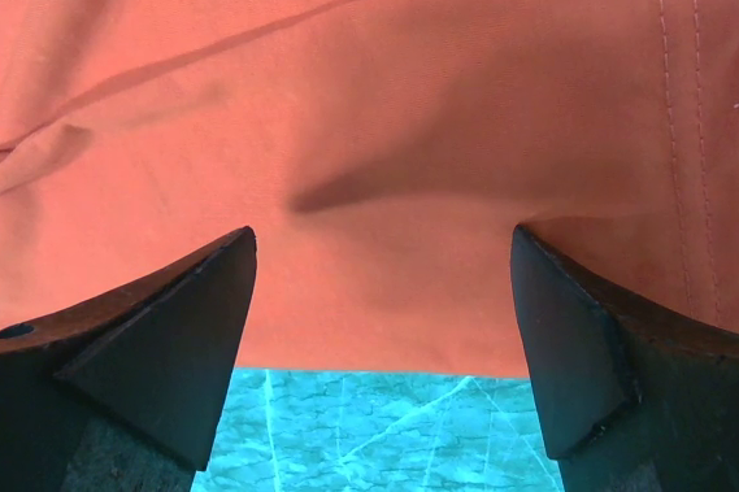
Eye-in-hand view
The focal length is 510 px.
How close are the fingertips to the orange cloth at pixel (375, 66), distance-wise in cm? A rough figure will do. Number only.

5

